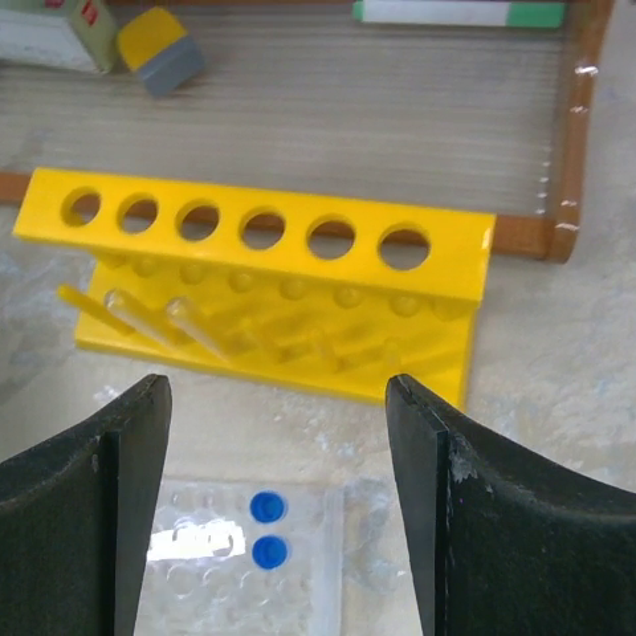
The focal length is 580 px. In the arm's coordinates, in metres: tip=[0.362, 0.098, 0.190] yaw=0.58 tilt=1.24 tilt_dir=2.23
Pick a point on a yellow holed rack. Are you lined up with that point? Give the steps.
Yellow holed rack: pixel (274, 314)
Where the gripper would land if lowered vertically: (356, 458)
Error right in the image ~ -0.040 m
Error up in the image ~ 0.079 m
Image right, in the arm's axes = (cos(yaw), sin(yaw)) = (cos(0.58), sin(0.58)) = (0.836, 0.548)
Image up, in the arm's axes = (-sin(yaw), cos(yaw)) = (-0.548, 0.836)
Move = error right * image right + error up * image up = -0.040 * (0.836, 0.548) + 0.079 * (-0.548, 0.836) = (-0.077, 0.044) m
New position = tip + move = (0.362, 0.098) + (-0.077, 0.044) = (0.285, 0.142) m
Distance to move = sqrt((-0.077)**2 + 0.044**2) = 0.089 m
Lined up (within 0.02 m)? 0.089 >= 0.02, so no
